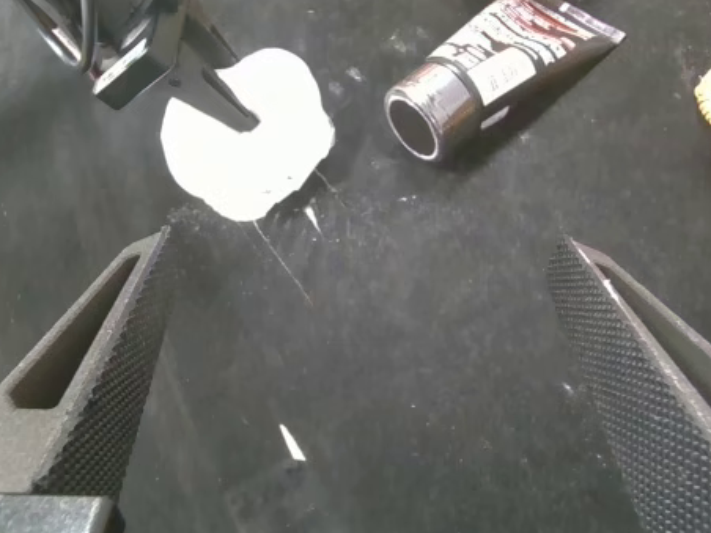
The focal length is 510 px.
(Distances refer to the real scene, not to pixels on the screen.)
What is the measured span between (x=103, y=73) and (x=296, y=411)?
0.21m

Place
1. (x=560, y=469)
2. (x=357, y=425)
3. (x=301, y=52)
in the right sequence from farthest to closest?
(x=301, y=52) → (x=357, y=425) → (x=560, y=469)

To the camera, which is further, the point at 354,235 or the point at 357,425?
the point at 354,235

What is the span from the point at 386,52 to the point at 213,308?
20.2cm

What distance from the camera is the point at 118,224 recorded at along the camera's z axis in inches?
13.74

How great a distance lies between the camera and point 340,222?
0.995 feet

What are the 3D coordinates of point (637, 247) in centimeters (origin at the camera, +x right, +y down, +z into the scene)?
(13.5, -0.9, 25.2)

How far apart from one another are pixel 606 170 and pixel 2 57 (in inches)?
20.78

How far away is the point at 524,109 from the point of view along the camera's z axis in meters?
0.30

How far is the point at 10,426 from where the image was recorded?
74mm

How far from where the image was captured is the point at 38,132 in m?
0.41

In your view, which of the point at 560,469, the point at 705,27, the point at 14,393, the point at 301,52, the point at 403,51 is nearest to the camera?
the point at 14,393

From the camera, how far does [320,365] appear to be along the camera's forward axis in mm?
273

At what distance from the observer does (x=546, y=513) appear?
0.724ft

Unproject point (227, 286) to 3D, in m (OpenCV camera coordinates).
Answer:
(-0.078, 0.012, 0.307)

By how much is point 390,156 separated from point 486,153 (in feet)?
0.18

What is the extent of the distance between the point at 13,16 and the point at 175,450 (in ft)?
1.57

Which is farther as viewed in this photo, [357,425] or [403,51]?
[403,51]

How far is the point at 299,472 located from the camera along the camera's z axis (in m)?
0.26

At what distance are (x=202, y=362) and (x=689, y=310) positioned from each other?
24.8 cm

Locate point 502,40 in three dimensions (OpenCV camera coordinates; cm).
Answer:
(7.9, -12.3, 28.3)

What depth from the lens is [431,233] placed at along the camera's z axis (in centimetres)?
28.5

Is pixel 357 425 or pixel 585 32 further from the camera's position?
pixel 585 32
